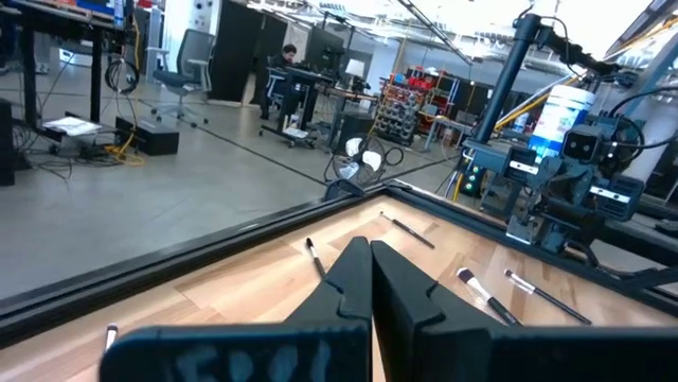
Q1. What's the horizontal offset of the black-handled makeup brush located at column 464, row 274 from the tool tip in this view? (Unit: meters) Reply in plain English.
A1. Lining my fingers up with the black-handled makeup brush located at column 464, row 274 takes a sideways move of 0.134 meters right.

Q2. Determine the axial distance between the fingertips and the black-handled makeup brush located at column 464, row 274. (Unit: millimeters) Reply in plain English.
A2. Depth-wise, along the approach, the black-handled makeup brush located at column 464, row 274 lies in front of the fingers by 252 millimeters.

